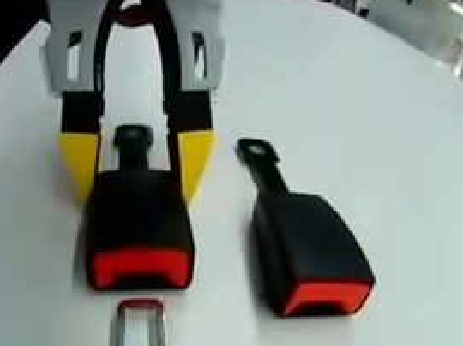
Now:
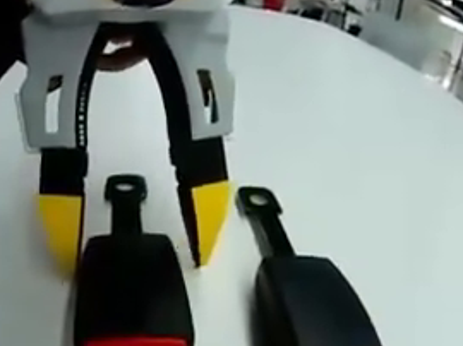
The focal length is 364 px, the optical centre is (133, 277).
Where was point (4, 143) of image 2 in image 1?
[15, 103]
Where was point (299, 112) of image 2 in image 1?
[299, 80]
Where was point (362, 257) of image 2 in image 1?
[356, 205]
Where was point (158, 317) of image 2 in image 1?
[163, 235]
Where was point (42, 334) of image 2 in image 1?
[54, 259]
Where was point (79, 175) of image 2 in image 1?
[96, 116]
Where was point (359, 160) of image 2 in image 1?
[356, 124]
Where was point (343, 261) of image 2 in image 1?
[337, 206]
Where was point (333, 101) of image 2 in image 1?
[334, 73]
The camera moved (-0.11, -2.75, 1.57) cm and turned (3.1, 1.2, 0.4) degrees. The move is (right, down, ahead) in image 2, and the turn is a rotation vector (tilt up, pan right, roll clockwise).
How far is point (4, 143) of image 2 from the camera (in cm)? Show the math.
Match in image 1: (15, 103)
Lens distortion: too large to triangulate
Depth by eye ≈ 30.3 cm
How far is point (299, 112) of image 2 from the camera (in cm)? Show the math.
Match in image 1: (299, 80)
Lens distortion: too large to triangulate
Depth by eye ≈ 36.8 cm
